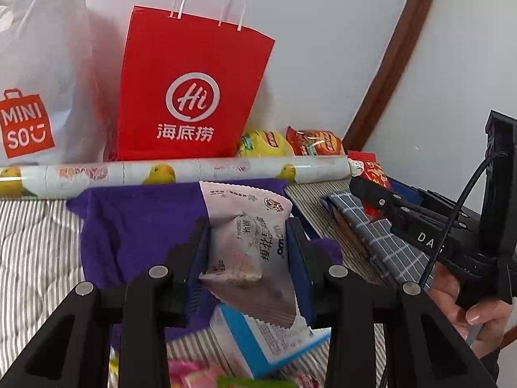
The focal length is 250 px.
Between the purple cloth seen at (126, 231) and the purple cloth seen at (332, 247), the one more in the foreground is the purple cloth seen at (126, 231).
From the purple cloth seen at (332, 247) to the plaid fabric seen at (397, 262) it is 15.7 cm.
